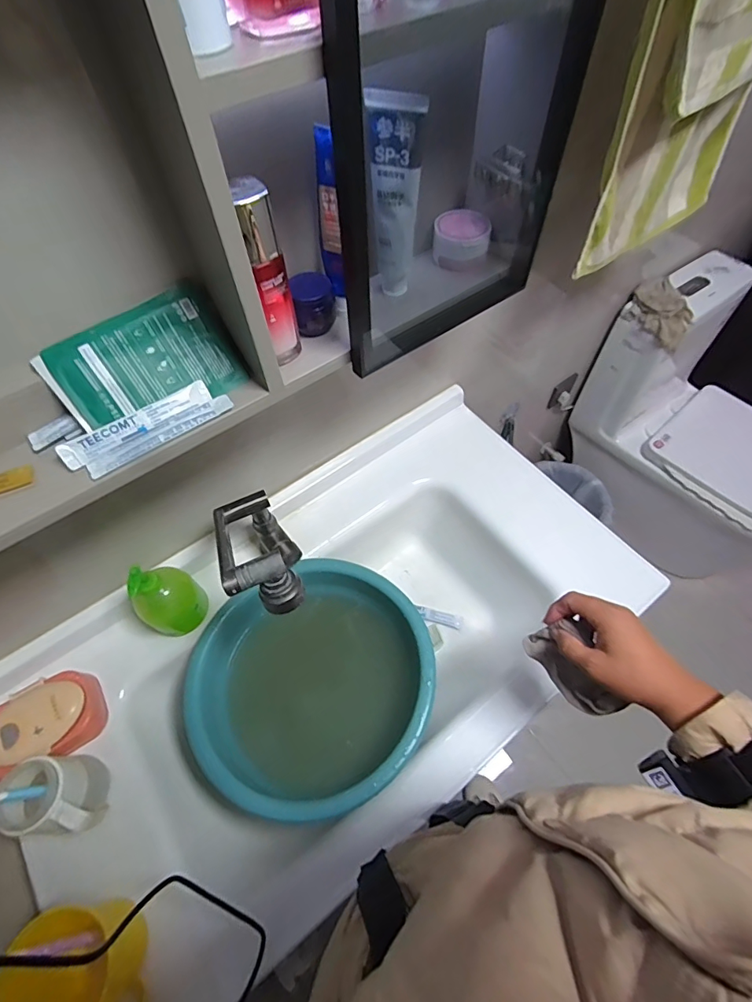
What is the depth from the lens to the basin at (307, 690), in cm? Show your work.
Edges: (304, 558), (304, 824)
True span parallel to the image plane ≈ 40.5 cm
Span in pixels = 824 - 558 = 266 px
Focal length ≈ 450 px
Depth = focal length * true span / span in pixels = 450 * 40.5 / 266 = 68.5 cm
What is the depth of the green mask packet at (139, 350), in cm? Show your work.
Edges: (61, 404), (223, 328)
True span parallel to the image plane ≈ 17.2 cm
Span in pixels = sqrt((223 - 61)^2 + (404 - 328)^2) = 179 px
Depth = focal length * true span / span in pixels = 450 * 17.2 / 179 = 43.2 cm
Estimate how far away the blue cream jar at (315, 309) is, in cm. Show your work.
Edges: (307, 271), (321, 336)
True span parallel to the image plane ≈ 7.0 cm
Span in pixels = sqrt((321 - 307)^2 + (336 - 271)^2) = 66 px
Depth = focal length * true span / span in pixels = 450 * 7.0 / 66 = 47.7 cm
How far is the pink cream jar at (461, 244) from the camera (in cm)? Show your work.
Edges: (460, 208), (460, 271)
True span parallel to the image plane ≈ 7.7 cm
Span in pixels = 271 - 208 = 63 px
Depth = focal length * true span / span in pixels = 450 * 7.7 / 63 = 55.0 cm
